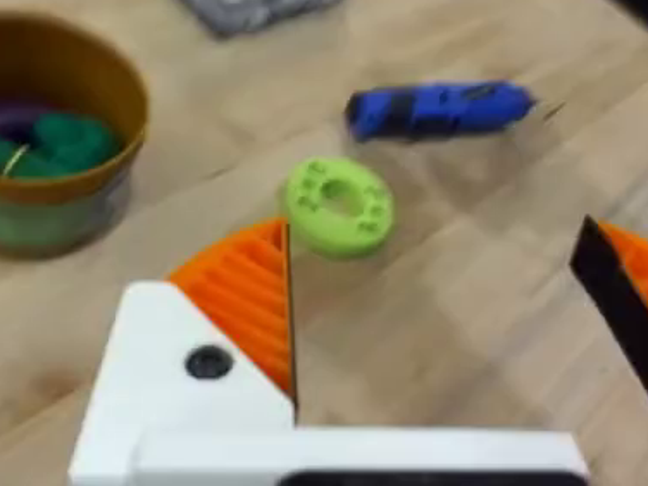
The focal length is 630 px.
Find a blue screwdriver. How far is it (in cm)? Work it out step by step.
Pixel: (435, 109)
Endpoints: (438, 82), (441, 136)
Apparent span = sqrt((441 - 438)^2 + (136 - 82)^2) = 54 px
Actual span ≈ 4.9 cm
Distance from the camera = focal length * actual span / apparent span = 630 * 4.9 / 54 = 57.2 cm
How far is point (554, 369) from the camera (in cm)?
48.4
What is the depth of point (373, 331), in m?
0.451
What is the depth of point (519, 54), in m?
0.746
